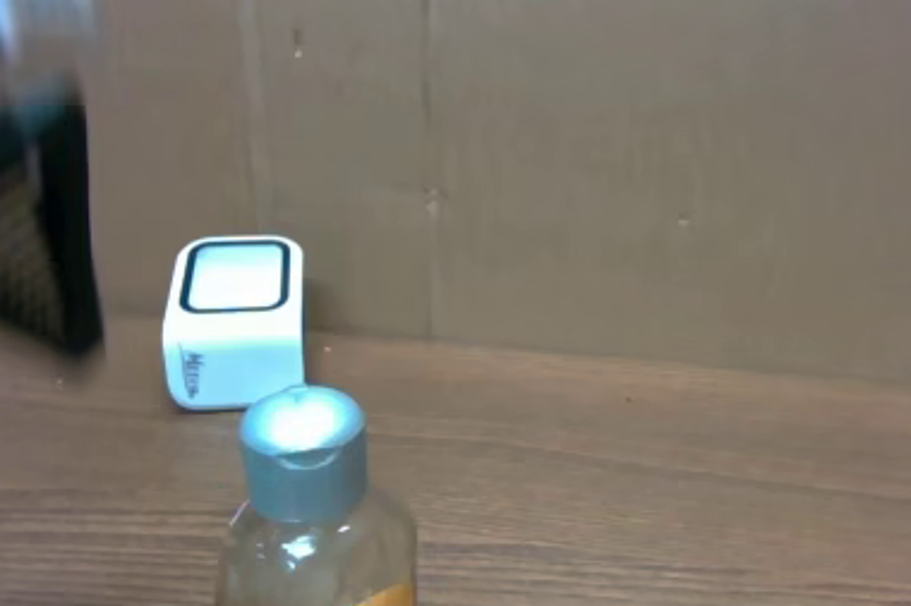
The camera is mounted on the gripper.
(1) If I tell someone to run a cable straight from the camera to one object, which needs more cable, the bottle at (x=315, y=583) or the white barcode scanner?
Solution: the white barcode scanner
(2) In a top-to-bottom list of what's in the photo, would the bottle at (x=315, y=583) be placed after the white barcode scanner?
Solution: yes
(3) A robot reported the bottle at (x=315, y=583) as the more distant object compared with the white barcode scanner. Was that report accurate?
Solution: no
